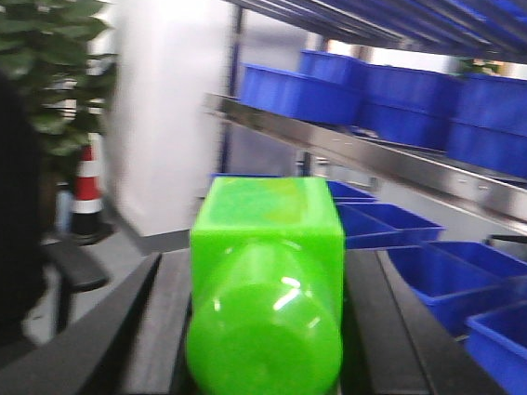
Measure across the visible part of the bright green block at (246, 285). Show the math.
Real span ~ 2.8 cm
Edges: (191, 284), (342, 288)
Span in pixels = sqrt((342 - 191)**2 + (288 - 284)**2) = 151 px
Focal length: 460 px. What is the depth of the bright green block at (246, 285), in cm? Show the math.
Depth = focal length * real span / span in pixels = 460 * 2.8 / 151 = 8.5 cm
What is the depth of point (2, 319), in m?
1.157
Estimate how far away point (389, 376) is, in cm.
6.9
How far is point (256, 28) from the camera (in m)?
2.394
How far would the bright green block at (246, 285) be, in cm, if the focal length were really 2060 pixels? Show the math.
Depth = focal length * real span / span in pixels = 2060 * 2.8 / 151 = 38.2 cm
